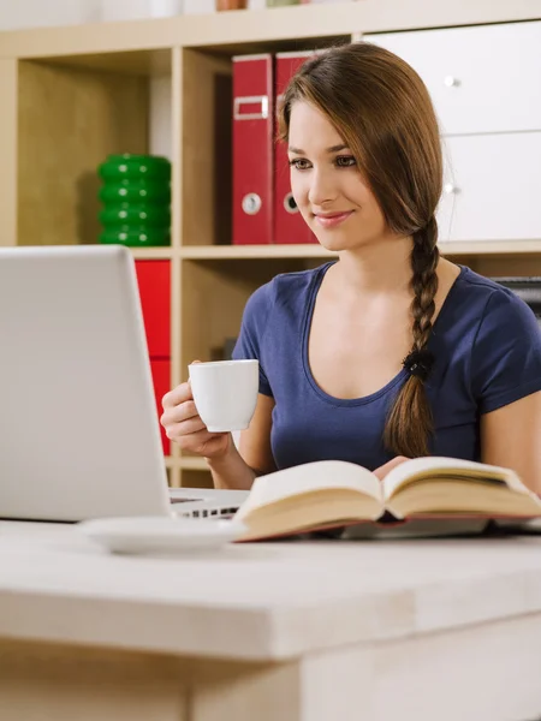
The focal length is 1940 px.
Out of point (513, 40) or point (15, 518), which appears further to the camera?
point (513, 40)

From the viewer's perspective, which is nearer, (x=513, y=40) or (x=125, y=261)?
(x=125, y=261)

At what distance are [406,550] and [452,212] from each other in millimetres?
2592

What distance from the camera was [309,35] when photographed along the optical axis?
4.32m

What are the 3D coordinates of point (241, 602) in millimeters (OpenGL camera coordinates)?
(-18, -148, -1184)

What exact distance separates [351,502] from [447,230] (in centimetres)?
252

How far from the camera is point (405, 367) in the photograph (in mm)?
2627

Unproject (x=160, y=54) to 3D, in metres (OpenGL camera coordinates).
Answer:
(-0.27, 0.75, -4.73)

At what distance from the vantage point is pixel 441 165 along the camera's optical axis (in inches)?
109

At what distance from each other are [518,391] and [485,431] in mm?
97

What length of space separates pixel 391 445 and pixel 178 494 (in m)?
0.46

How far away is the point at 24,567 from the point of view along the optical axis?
1430 millimetres

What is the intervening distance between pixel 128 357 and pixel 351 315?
1.15 m

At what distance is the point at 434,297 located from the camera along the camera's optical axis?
2712 mm

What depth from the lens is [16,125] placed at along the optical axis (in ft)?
15.6

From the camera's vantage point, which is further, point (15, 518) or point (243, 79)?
point (243, 79)

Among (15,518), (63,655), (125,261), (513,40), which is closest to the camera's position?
(63,655)

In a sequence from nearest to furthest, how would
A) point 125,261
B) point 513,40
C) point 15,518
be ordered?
point 125,261 < point 15,518 < point 513,40

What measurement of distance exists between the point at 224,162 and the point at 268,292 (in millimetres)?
1845

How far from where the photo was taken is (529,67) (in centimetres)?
403

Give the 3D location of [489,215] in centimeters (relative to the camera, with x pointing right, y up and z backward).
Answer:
(46, 31, -410)

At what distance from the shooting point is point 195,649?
1.17 meters

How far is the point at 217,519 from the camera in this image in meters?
1.93
